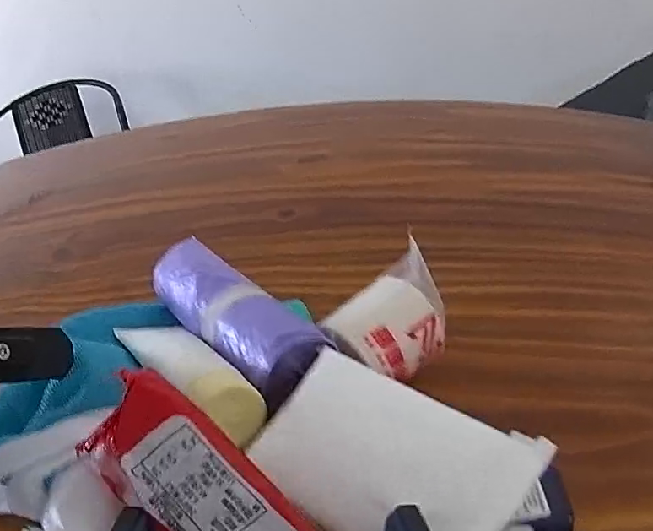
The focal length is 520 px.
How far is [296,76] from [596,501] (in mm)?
1740

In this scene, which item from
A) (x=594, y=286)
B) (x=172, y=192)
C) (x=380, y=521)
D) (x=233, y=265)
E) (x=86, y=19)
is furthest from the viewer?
(x=86, y=19)

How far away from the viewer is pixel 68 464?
0.13 m

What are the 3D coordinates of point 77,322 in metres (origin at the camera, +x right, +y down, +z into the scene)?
(-0.115, 0.023, 0.221)

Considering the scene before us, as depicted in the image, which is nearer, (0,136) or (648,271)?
(648,271)

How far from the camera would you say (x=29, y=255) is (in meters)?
0.37

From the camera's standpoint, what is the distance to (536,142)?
0.48m

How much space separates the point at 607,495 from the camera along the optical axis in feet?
0.51

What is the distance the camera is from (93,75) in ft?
5.79

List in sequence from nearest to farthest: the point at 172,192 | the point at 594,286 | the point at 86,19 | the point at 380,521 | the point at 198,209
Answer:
the point at 380,521 < the point at 594,286 < the point at 198,209 < the point at 172,192 < the point at 86,19

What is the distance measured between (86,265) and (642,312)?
1.148ft

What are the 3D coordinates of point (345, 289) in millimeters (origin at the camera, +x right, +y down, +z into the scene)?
(10, 13, 276)

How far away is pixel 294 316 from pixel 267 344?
0.061 feet

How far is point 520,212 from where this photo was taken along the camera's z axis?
346 millimetres

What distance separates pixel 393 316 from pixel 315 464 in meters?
0.07

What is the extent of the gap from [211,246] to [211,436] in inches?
8.93

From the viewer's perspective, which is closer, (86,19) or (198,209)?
(198,209)

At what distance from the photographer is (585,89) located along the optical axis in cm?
157.7

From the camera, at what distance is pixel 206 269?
0.706 feet

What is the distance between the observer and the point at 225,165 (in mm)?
467

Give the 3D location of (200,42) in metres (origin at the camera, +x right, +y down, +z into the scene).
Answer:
(-0.409, -0.803, 1.678)

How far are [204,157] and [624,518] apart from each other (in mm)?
458

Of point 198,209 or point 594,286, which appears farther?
point 198,209
